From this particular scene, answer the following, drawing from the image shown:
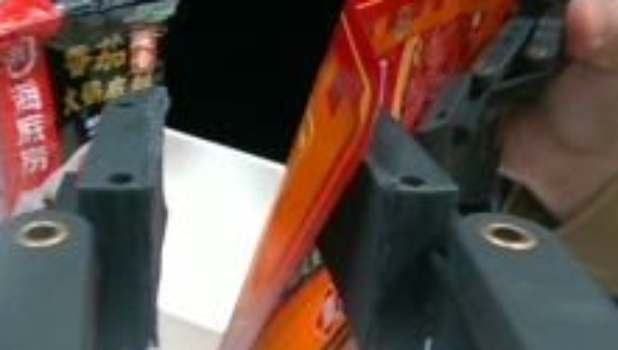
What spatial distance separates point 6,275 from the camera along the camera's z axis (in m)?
0.06

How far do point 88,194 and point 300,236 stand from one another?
3.5 centimetres

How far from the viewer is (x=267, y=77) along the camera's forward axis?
3.489ft

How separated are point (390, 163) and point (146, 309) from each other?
0.04 meters

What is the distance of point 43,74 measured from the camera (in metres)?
0.34

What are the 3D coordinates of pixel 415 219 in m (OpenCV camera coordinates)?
(0.014, 0.006, 0.089)

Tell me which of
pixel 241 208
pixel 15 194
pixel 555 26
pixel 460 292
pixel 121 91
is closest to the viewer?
pixel 460 292

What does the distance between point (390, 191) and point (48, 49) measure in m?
0.31

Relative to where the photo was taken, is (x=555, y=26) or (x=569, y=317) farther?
(x=555, y=26)

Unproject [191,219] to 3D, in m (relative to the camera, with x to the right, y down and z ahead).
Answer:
(-0.093, 0.035, 0.469)

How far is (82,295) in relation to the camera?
0.203ft

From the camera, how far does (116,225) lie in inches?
3.16

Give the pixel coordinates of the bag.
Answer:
(390, 71)

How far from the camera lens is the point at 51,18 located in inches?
12.46

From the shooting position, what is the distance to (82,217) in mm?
79

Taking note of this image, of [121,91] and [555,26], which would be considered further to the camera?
[121,91]

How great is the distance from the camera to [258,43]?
3.456ft
